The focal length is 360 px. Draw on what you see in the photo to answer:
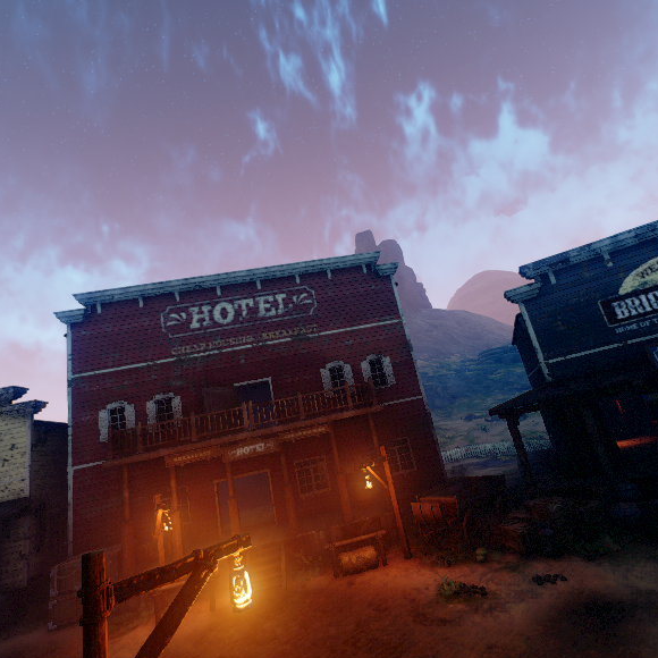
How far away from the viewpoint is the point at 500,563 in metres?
9.23

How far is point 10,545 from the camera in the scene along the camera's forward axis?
14488mm

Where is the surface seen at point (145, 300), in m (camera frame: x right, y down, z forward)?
(-8.97, -1.37, 18.08)

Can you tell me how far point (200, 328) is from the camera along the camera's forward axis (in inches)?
702

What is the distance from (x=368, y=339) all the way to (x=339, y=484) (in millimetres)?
7279

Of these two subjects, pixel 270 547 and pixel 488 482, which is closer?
pixel 488 482

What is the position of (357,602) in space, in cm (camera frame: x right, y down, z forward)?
(72, 681, 884)

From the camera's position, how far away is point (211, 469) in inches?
626

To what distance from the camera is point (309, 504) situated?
51.5 feet

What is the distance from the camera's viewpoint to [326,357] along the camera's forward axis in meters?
17.8

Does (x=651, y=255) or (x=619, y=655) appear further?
(x=651, y=255)

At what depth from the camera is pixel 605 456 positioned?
10980mm

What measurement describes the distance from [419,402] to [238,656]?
1212 centimetres

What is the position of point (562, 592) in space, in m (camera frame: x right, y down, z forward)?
(4.81, 5.46, 7.25)

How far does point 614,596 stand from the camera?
673cm

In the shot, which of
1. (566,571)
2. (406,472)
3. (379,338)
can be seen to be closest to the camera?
(566,571)

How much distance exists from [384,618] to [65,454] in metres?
17.2

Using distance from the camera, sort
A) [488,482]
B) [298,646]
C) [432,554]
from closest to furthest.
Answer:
[298,646], [432,554], [488,482]

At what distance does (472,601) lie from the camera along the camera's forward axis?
7.65 meters

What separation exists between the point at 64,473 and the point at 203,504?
7.51 metres

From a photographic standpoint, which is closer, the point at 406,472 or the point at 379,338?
the point at 406,472

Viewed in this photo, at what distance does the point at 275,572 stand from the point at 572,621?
331 inches

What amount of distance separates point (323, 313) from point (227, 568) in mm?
11346
